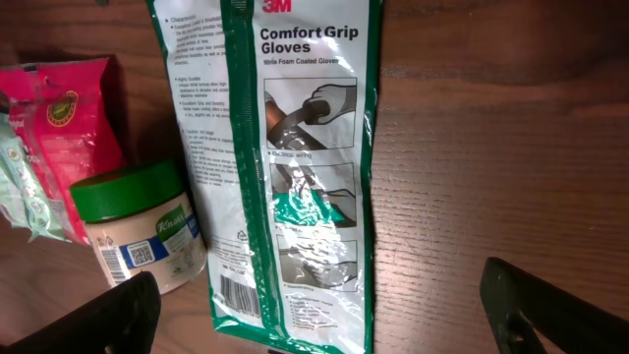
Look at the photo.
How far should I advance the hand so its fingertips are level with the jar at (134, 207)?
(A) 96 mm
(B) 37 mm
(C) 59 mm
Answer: A
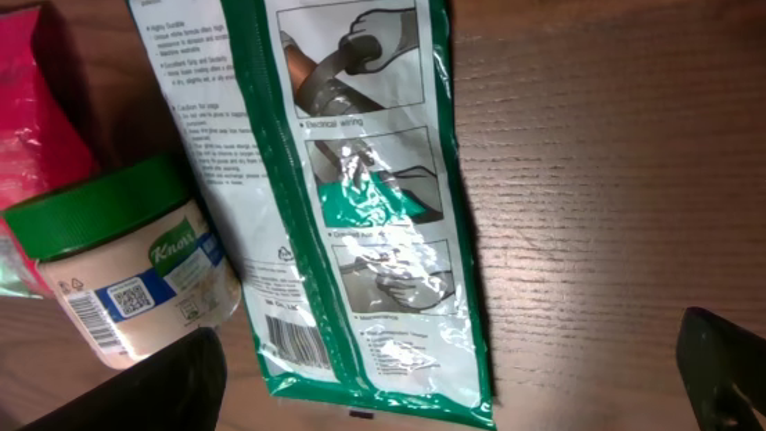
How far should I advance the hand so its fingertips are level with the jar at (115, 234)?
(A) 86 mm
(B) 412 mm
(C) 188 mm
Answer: A
